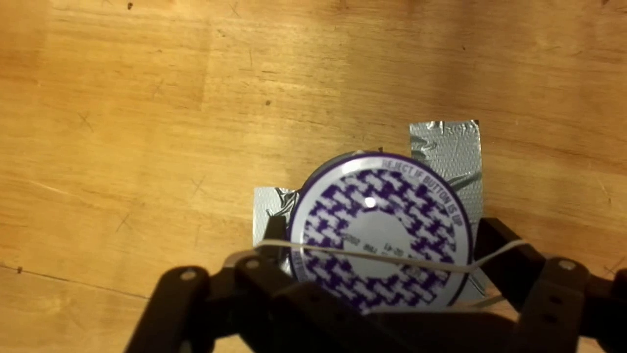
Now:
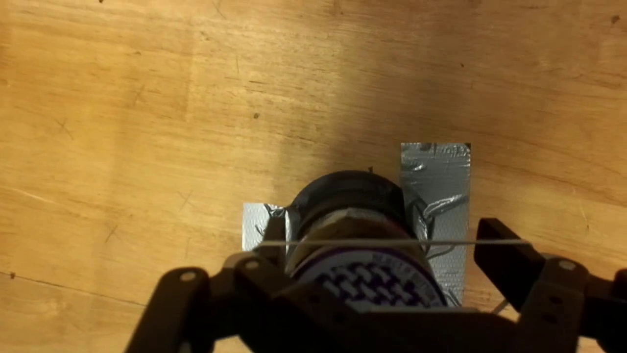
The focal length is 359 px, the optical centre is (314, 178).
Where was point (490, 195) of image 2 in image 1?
[503, 171]
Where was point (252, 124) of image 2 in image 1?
[264, 110]
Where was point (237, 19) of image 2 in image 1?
[252, 17]
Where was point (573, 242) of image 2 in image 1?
[596, 218]
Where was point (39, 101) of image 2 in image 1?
[65, 97]
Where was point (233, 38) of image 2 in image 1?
[248, 34]
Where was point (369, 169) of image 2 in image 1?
[379, 149]
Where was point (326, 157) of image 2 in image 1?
[336, 139]
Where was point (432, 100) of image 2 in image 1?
[438, 81]
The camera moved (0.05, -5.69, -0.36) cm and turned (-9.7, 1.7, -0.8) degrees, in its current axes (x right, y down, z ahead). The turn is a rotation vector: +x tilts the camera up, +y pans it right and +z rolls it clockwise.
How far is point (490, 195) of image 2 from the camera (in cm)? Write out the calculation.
Match in image 1: (503, 171)
Lens distortion: small
Without the rotation = (503, 171) rotated by (9.7, -1.7, 0.8) degrees = (493, 113)
Shift in y = 113 - 195 = -82 px
Pixels from centre = 113 - 178 = -65 px
Depth = (focal length · move down - pixels from centre · move ahead) / shift = (359 · (-5.69) - (-65) · (-0.36)) / (-82) = (-2042.71 - 23.4) / (-82) = -2066.11 / (-82) = 25.2 cm
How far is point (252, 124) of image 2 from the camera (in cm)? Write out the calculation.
Match in image 1: (264, 110)
Lens distortion: small
Without the rotation = (264, 110) rotated by (9.7, -1.7, 0.8) degrees = (252, 43)
Shift in y = 43 - 124 = -81 px
Pixels from centre = 43 - 178 = -135 px
Depth = (focal length · move down - pixels from centre · move ahead) / shift = (359 · (-5.69) - (-135) · (-0.36)) / (-81) = (-2042.71 - 48.6) / (-81) = -2091.31 / (-81) = 25.8 cm
